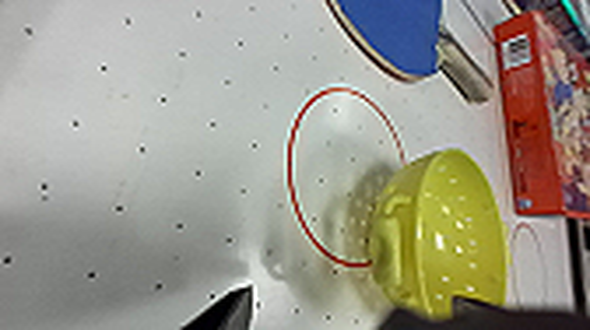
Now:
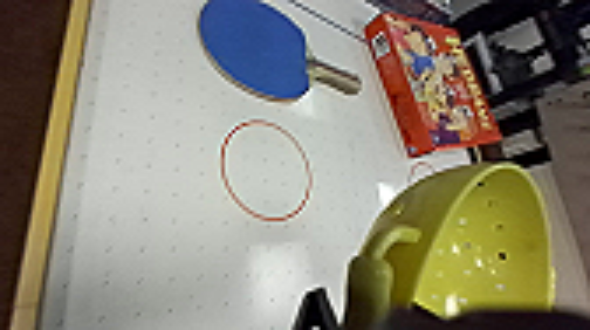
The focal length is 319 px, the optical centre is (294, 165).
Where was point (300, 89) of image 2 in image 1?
[426, 67]
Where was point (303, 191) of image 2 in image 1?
hidden
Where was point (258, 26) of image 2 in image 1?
out of view
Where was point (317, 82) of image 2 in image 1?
[440, 69]
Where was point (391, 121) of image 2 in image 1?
[503, 155]
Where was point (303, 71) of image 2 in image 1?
[433, 46]
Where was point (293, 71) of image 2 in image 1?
[420, 38]
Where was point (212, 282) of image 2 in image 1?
out of view
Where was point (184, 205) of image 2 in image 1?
[212, 193]
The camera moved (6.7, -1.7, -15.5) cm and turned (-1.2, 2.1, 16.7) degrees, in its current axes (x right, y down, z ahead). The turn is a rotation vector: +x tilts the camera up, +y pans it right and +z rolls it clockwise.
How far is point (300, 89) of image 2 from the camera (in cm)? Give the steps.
Match in image 1: (426, 67)
Lens distortion: small
Corrected for the turn = (426, 67) rotated by (1.2, -2.1, -16.7) degrees = (379, 29)
Disparity in x = 379 − 300 = 79 px
Pixels from centre = 379 − 294 = 85 px
Depth = (focal length × move right − pixels from centre × move ahead) / disparity = (319 × 6.7 − 85 × (-15.5)) / 79 = (2137.3 − (-1317.5)) / 79 = 3454.8 / 79 = 43.7 cm
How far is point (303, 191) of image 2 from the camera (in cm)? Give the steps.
Match in image 1: hidden, so can't triangulate
Depth by eye ≈ 40.5 cm
